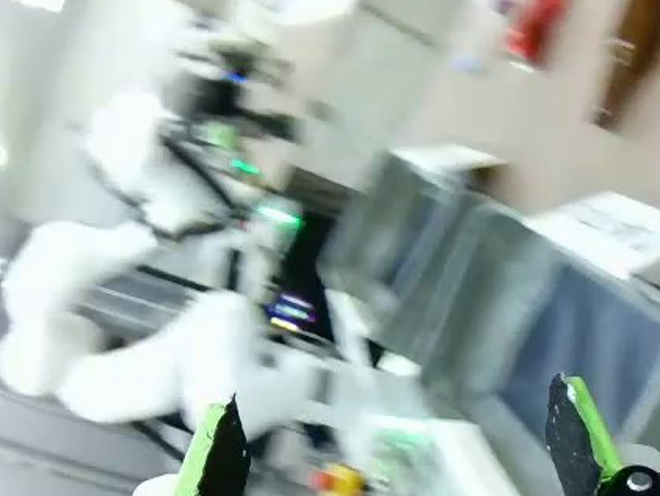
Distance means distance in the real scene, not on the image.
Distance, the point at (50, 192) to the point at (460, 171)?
5.40 m
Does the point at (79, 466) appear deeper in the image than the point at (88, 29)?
nope
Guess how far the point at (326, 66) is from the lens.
1.82 m
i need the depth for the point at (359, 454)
0.95 m
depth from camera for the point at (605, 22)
0.61 m
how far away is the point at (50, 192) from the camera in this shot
5.25 m
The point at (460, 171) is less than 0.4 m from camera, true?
nope
